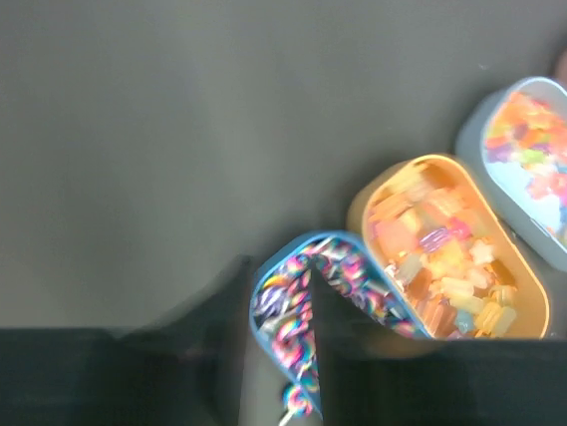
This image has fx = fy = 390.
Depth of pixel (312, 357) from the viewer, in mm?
About 64 mm from the camera.

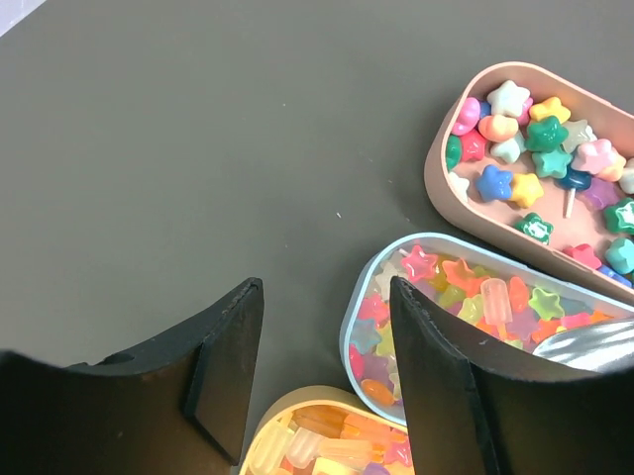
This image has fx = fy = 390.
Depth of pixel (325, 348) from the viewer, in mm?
About 240 mm from the camera.

